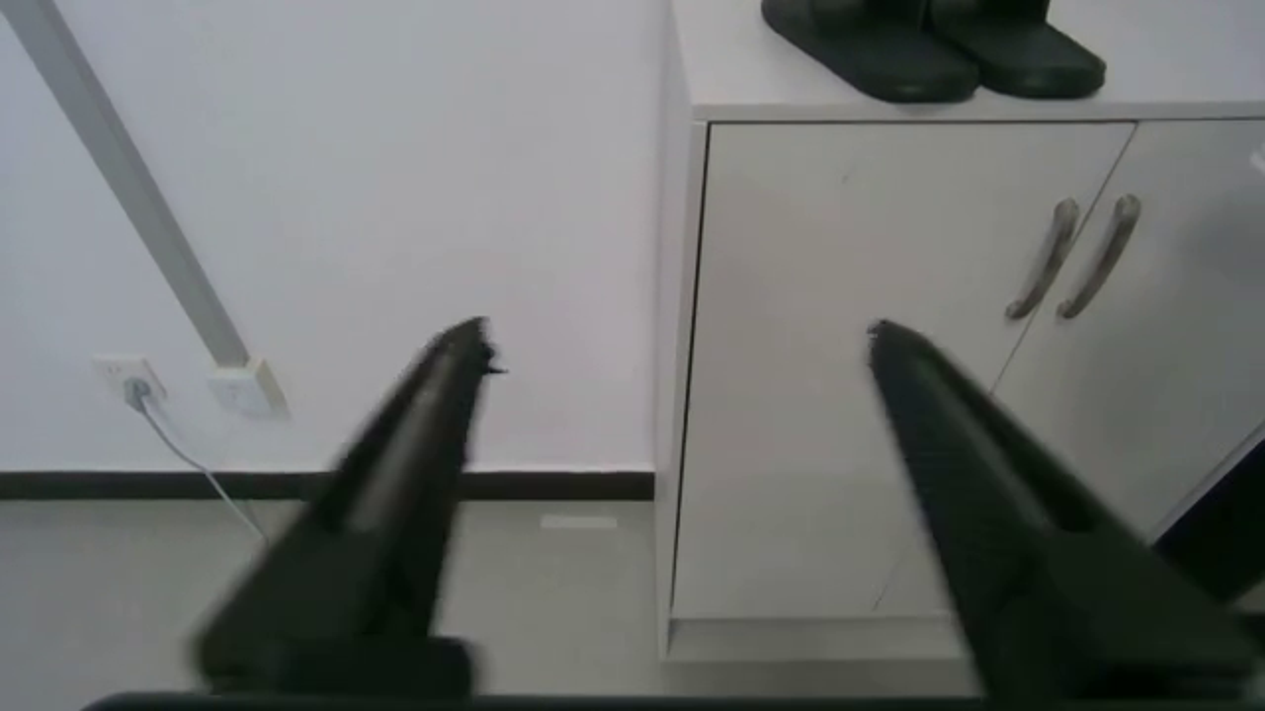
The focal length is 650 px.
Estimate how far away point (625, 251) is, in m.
0.803
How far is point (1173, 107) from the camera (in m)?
0.387
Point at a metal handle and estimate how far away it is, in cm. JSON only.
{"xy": [1127, 214], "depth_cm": 42.9}
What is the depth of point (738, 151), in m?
0.398
